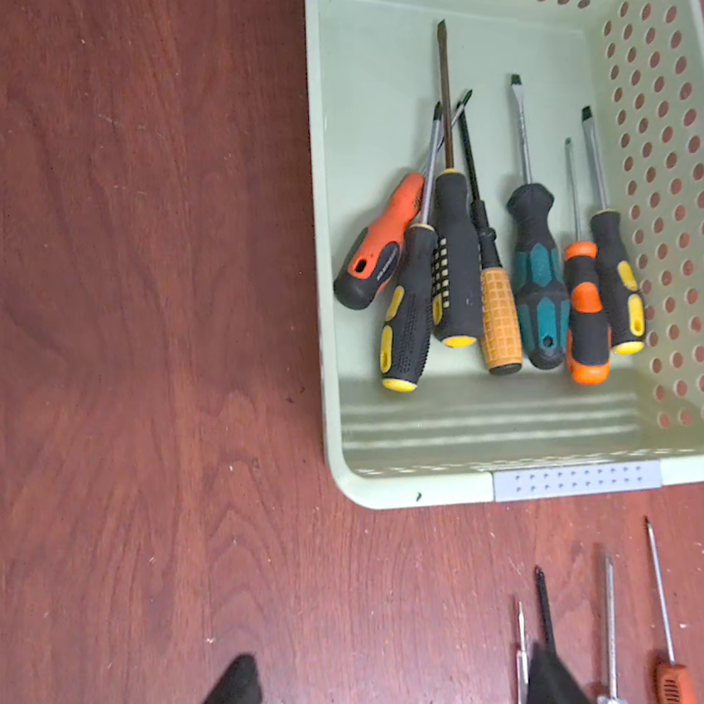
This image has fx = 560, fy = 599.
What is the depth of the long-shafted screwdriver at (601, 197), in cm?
35.9
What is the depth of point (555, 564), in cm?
30.9
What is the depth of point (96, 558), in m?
0.257
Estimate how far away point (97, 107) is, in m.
0.296
